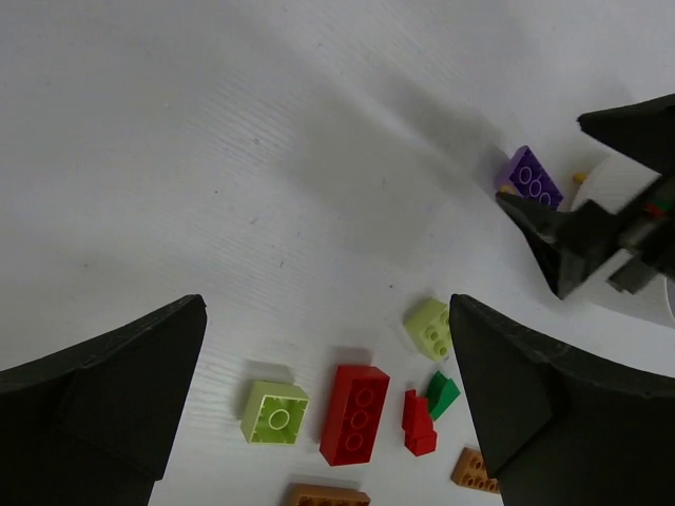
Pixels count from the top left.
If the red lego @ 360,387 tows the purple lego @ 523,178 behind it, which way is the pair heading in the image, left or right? left
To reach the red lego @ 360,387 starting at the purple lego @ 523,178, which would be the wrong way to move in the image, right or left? right
